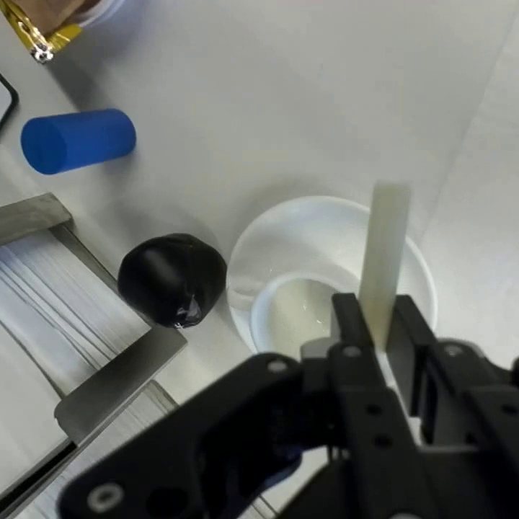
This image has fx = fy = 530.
Would you mind estimating how wide the blue cylinder located at (70, 141) is (mm)? Reply in plain English. -> Around 29 millimeters across.
What is the longest measurement of the blue cylinder located at (70, 141) (mm)? Reply in plain English. -> It's 67 millimeters long.
